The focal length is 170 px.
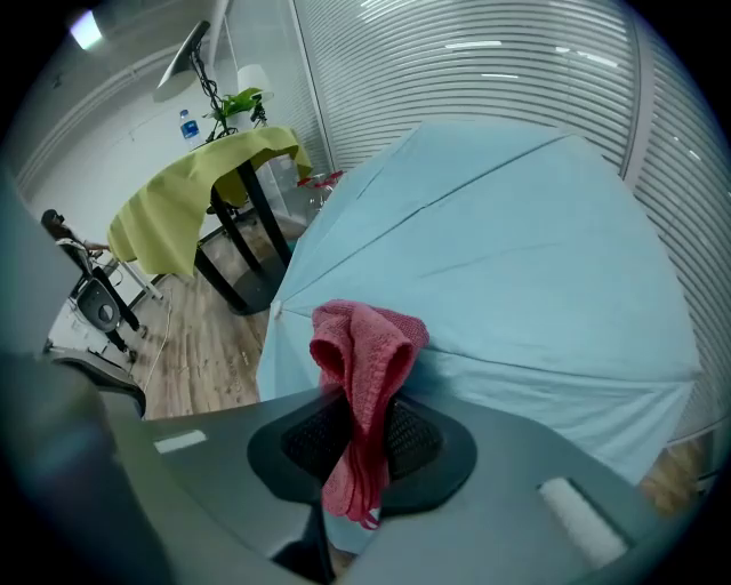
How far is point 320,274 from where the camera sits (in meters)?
0.201

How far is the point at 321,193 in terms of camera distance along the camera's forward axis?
2.488 ft

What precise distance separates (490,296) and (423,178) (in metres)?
0.149

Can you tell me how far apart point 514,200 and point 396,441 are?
189 mm

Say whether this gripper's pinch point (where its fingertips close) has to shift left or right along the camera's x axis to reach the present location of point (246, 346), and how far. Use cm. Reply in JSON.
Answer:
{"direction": "left", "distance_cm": 62.2}

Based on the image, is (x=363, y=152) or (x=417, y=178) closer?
(x=417, y=178)

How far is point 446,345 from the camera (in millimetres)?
101

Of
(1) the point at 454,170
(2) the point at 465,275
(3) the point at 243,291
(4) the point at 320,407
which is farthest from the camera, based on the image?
(3) the point at 243,291

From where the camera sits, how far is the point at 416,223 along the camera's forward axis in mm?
147

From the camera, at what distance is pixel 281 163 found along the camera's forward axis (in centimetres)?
140.1

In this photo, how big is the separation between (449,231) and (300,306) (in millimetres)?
173

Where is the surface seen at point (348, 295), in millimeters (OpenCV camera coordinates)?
(-15, 2, 159)

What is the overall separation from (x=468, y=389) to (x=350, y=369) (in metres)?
0.071

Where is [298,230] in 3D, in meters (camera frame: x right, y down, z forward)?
(-0.674, -0.638, 1.617)

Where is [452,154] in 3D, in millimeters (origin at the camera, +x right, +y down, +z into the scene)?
(103, -164, 159)

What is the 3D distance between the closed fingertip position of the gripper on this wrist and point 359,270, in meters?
0.094

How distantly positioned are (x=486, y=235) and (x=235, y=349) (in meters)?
1.091

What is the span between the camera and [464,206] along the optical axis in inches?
5.01

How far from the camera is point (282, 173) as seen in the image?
4.797 feet

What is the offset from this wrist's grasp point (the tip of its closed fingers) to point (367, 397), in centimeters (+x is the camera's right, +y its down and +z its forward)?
(0.8, -0.1, -2.8)

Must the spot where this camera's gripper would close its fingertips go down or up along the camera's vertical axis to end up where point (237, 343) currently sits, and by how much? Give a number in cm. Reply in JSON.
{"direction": "down", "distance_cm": 22.2}

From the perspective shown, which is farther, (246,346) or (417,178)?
(246,346)

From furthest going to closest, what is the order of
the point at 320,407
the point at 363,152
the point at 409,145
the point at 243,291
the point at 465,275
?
1. the point at 243,291
2. the point at 363,152
3. the point at 409,145
4. the point at 465,275
5. the point at 320,407

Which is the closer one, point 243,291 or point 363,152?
point 363,152

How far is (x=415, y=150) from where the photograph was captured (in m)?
0.206

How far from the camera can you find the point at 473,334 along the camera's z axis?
0.095 metres

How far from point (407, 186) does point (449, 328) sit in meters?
0.162
